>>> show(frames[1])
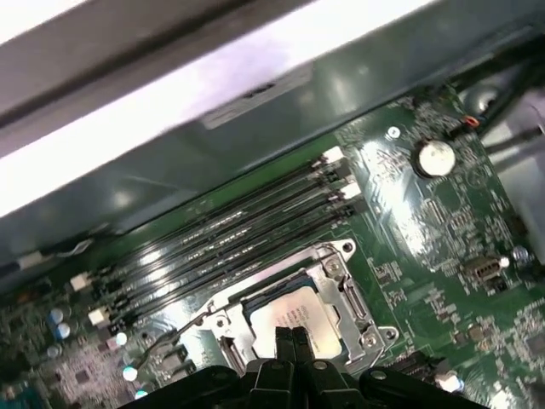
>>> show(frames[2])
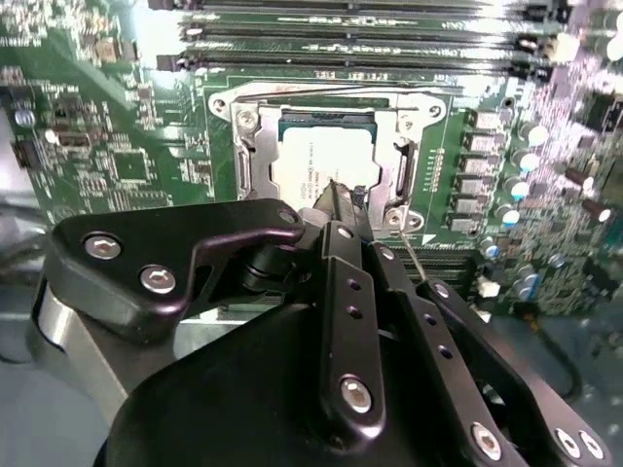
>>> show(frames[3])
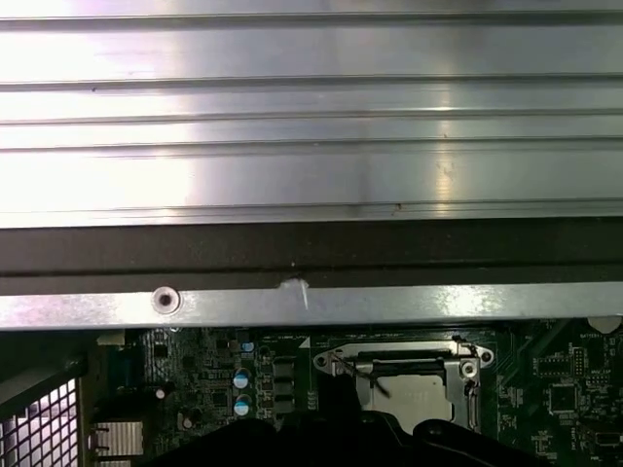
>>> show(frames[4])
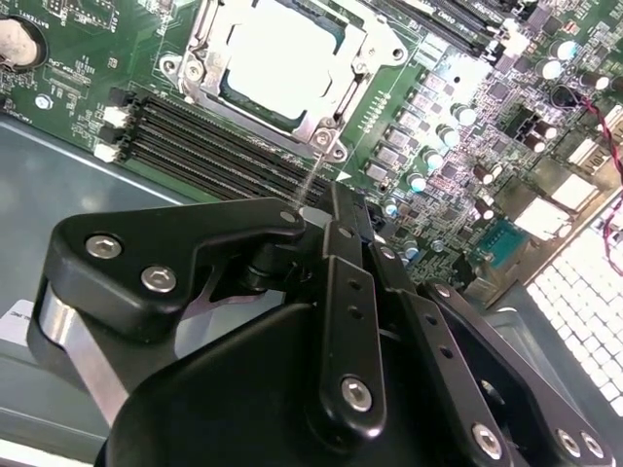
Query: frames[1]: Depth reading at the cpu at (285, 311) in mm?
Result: Close to 183 mm.
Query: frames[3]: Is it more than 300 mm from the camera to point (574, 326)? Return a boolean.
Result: false
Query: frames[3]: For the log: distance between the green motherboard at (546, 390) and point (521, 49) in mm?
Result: Best guess: 208 mm.
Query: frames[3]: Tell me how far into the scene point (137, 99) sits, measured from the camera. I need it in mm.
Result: 237 mm, roughly.
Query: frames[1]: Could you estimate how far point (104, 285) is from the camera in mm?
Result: Close to 181 mm.
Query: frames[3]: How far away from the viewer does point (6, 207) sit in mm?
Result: Close to 238 mm.
